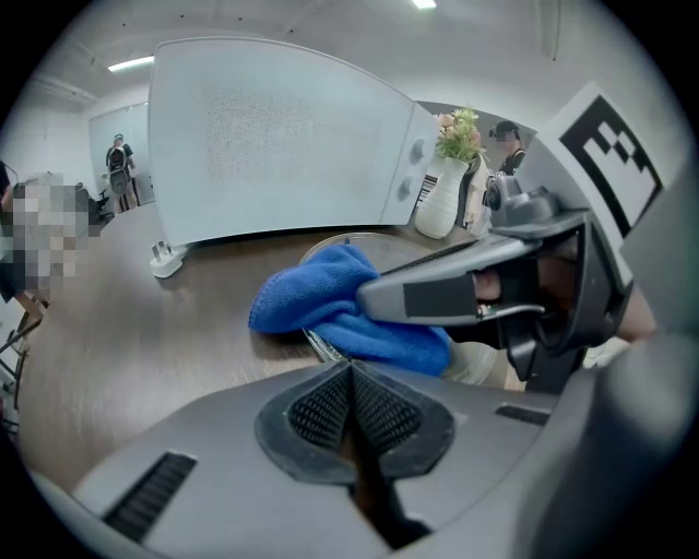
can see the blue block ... No.
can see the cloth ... Yes.
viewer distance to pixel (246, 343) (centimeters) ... 11.5
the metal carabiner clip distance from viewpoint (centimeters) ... No metal carabiner clip visible.
